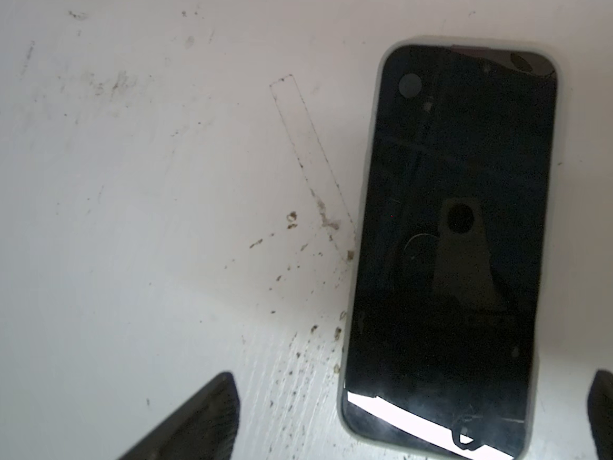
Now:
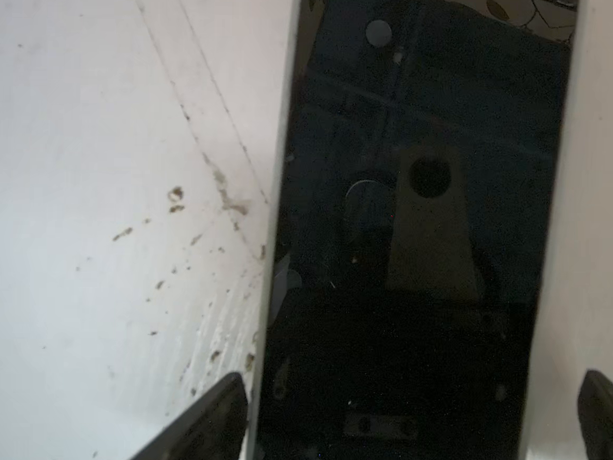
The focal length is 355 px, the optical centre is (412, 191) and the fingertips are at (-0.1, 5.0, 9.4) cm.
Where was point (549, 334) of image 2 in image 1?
[546, 314]
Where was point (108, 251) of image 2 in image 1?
[246, 255]
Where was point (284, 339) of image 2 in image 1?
[360, 325]
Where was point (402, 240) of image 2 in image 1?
[442, 264]
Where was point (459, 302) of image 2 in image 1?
[482, 309]
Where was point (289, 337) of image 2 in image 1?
[364, 324]
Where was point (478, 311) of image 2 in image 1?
[495, 315]
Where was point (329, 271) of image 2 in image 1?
[392, 278]
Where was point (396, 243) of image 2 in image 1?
[438, 267]
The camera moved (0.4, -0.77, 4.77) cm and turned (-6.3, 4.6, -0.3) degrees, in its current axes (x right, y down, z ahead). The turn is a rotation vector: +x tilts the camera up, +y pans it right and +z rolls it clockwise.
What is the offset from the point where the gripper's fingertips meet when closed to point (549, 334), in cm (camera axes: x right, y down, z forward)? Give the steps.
Same point in image 1: (546, 314)
Lens distortion: small
Corrected for the turn = (546, 314) rotated by (6.3, -4.6, 0.3) degrees = (510, 270)
Shift in y = 270 - 334 = -64 px
Pixels from centre = 270 - 191 = 79 px
Depth = (focal length × move down - pixels from centre × move ahead) / shift = (355 × (-0.77) - 79 × 4.77) / (-64) = (-273.35 - 376.83) / (-64) = -650.18 / (-64) = 10.2 cm
Right of the camera ≈ 3.9 cm
Down from the camera ≈ 3.8 cm
Offset = (right, down, depth) - fingertips = (3.9, 3.8, 10.2) - (-0.1, 5.0, 9.4) = (4.0, -1.2, 0.8) cm
Between the fingers? maybe
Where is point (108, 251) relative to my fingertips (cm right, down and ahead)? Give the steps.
Same point in image 1: (246, 255)
Lens distortion: small
Corrected for the turn = (246, 255) rotated by (6.3, -4.6, 0.3) degrees = (212, 216)
Shift in x = 212 - 108 = 104 px
Pixels from centre = 212 - 412 = -200 px
Depth = (focal length × move right - pixels from centre × move ahead) / shift = (355 × 0.4 - (-200) × 4.77) / 104 = (142 - (-954)) / 104 = 1096 / 104 = 10.5 cm
Right of the camera = (x - centre x) × depth / focal length = (108 - 412) × 10.5 / 355 = -9.0 cm
Down from the camera = (y - centre y) × depth / focal length = (251 - 191) × 10.5 / 355 = 1.8 cm
Offset = (right, down, depth) - fingertips = (-9.0, 1.8, 10.5) - (-0.1, 5.0, 9.4) = (-8.9, -3.2, 1.1) cm
Between the fingers? no
